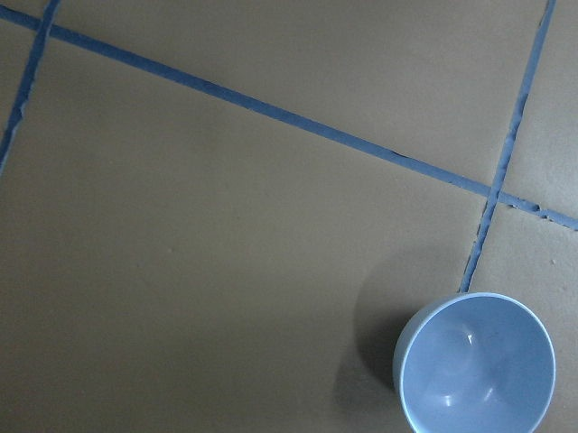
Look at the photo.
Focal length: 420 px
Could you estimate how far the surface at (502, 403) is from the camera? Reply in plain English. I'd say 35.5 cm.
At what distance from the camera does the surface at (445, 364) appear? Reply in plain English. 36.8 cm or so.
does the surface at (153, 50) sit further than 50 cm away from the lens no
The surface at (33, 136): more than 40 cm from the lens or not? no
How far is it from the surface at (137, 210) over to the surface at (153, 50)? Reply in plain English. Best guess: 12.8 cm.
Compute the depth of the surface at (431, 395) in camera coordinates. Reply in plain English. The depth is 36.3 cm.
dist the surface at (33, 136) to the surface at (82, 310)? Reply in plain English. Best guess: 14.1 cm.
